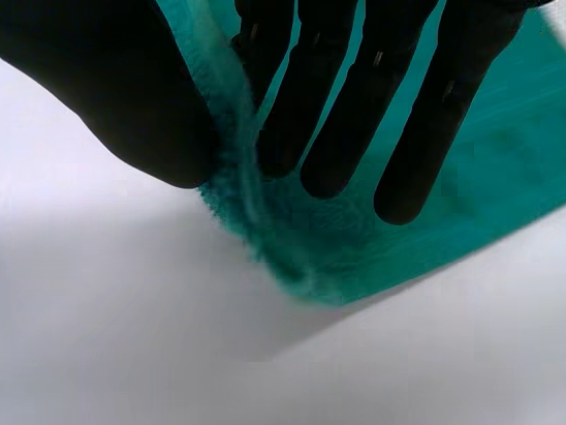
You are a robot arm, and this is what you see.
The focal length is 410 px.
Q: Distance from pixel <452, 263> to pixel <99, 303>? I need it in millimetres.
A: 203
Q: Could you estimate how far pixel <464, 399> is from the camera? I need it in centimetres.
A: 22.7
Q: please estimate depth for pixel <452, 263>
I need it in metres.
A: 0.243
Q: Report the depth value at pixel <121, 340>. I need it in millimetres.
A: 215
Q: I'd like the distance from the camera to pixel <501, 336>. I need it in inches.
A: 9.3
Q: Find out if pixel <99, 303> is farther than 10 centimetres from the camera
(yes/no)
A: Yes.
